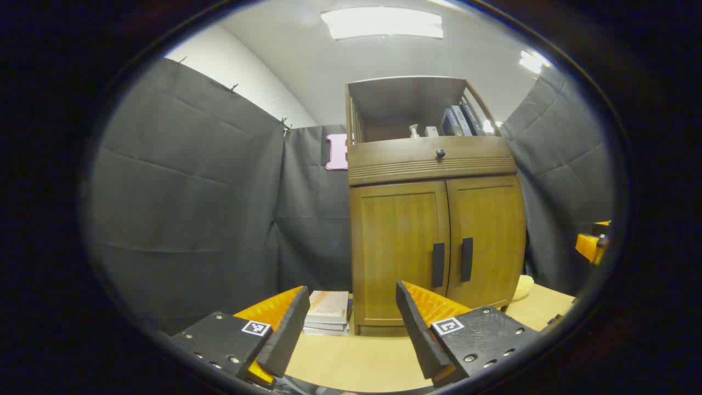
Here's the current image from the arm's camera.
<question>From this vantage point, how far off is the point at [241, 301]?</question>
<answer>Roughly 0.721 m.</answer>
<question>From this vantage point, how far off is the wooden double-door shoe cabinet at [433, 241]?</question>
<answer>Roughly 0.449 m.</answer>
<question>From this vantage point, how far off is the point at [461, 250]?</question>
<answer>Roughly 0.416 m.</answer>
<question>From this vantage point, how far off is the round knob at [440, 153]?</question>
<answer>Roughly 0.468 m.</answer>
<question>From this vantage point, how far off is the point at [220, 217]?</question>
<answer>Roughly 0.772 m.</answer>
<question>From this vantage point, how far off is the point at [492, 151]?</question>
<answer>Roughly 0.418 m.</answer>
